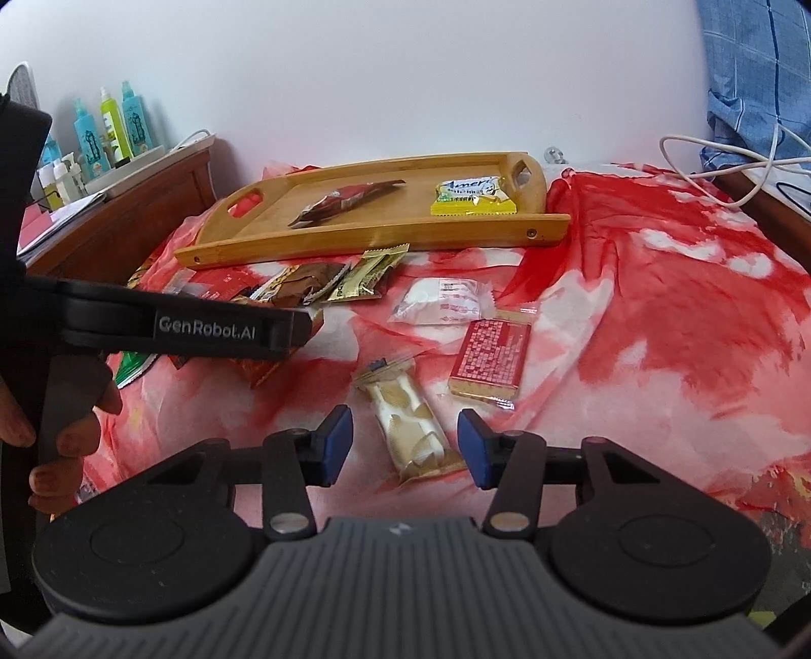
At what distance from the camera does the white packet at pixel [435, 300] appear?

around 22.5 cm

